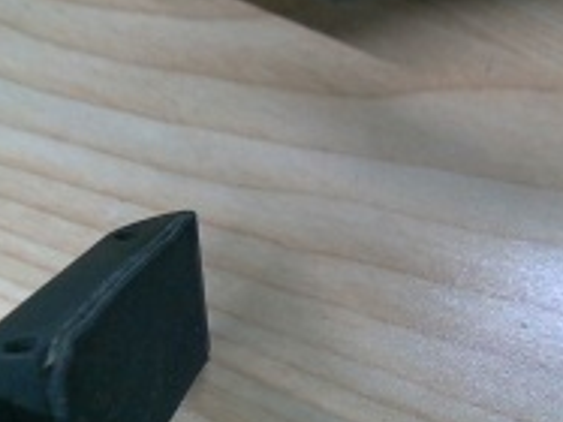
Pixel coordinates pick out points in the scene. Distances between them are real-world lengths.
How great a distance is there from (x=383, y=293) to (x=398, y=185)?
2.0cm

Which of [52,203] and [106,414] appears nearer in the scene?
[106,414]

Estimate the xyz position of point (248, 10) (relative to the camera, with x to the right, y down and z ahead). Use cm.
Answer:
(-0.6, -4.0, 13.4)

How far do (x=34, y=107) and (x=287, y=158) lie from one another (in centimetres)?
5.0

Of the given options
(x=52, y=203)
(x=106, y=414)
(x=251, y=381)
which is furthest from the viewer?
(x=52, y=203)

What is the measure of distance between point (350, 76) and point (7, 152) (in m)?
0.063

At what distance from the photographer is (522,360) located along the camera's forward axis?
96mm

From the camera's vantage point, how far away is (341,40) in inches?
5.01

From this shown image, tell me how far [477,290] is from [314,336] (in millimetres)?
27

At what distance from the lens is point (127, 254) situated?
0.080 metres

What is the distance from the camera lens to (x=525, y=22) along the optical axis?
0.121 meters

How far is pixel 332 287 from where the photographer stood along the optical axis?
0.107 metres

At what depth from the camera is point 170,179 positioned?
0.121 m

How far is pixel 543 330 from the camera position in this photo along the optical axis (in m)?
0.097

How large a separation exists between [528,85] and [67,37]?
0.091m

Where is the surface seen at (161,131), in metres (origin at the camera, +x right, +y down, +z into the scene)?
(-0.021, -0.015, 0.126)

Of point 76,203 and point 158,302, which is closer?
point 158,302

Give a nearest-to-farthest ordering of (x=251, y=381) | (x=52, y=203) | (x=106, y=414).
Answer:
(x=106, y=414)
(x=251, y=381)
(x=52, y=203)

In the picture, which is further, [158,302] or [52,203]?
[52,203]

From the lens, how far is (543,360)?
95 mm

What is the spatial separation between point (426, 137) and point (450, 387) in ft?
0.145

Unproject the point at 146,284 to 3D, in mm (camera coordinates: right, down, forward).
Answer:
(-15, 8, 79)

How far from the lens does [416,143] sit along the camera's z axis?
11.5 cm
